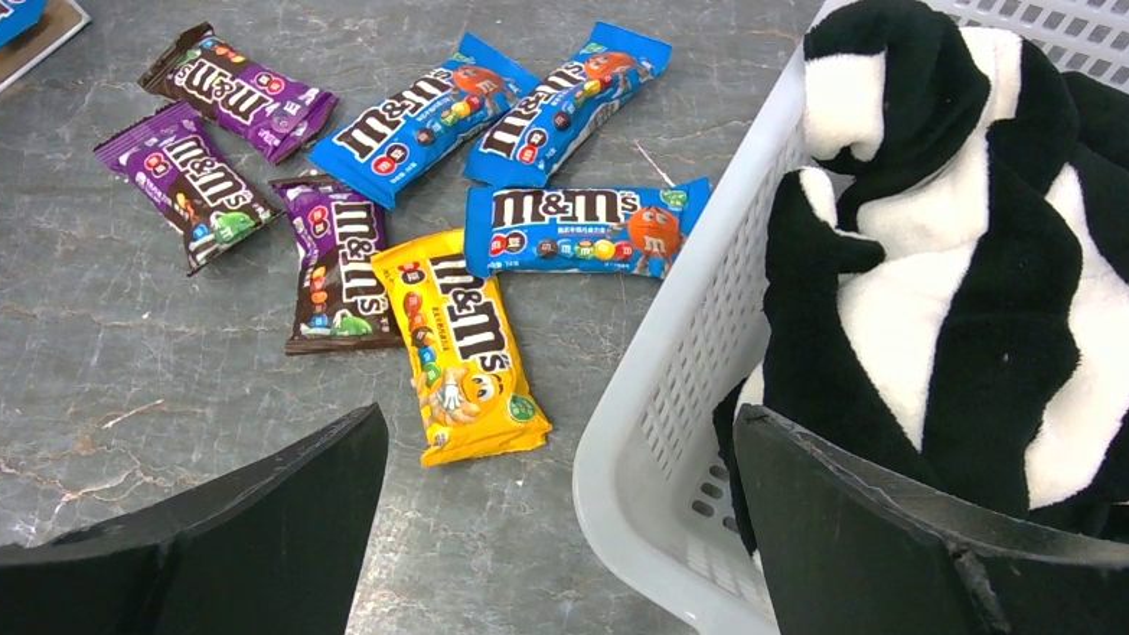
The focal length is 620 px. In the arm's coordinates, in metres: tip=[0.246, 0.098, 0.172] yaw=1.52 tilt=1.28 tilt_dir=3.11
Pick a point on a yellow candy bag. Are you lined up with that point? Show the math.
Yellow candy bag: pixel (480, 412)
Going straight down, the gripper lands at: (572, 469)
Gap right in the picture: about -0.048 m
Gap up in the picture: about 0.044 m
Picture right, in the arm's axes = (cos(yaw), sin(yaw)) = (cos(1.52), sin(1.52)) = (0.051, 0.999)
Picture up, in the arm's axes = (-sin(yaw), cos(yaw)) = (-0.999, 0.051)
Move = gap right * picture right + gap up * picture up = -0.048 * (0.051, 0.999) + 0.044 * (-0.999, 0.051) = (-0.046, -0.046) m
Goal = tip + move = (0.246, 0.098) + (-0.046, -0.046) = (0.200, 0.052) m
Length of the move = sqrt((-0.046)^2 + (-0.046)^2) = 0.065 m
Lined up (within 0.02 m)? 0.065 >= 0.02, so no
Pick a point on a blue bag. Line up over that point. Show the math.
Blue bag: pixel (587, 230)
Going straight down, the gripper lands at: (572, 469)
Gap right in the picture: about 0.004 m
Gap up in the picture: about 0.142 m
Picture right, in the arm's axes = (cos(yaw), sin(yaw)) = (cos(1.52), sin(1.52)) = (0.051, 0.999)
Picture up, in the arm's axes = (-sin(yaw), cos(yaw)) = (-0.999, 0.051)
Move = gap right * picture right + gap up * picture up = 0.004 * (0.051, 0.999) + 0.142 * (-0.999, 0.051) = (-0.142, 0.011) m
Goal = tip + move = (0.246, 0.098) + (-0.142, 0.011) = (0.104, 0.109) m
Length of the move = sqrt((-0.142)^2 + 0.011^2) = 0.142 m
Lined up to begin with (within 0.02 m)? 0.142 >= 0.02, so no
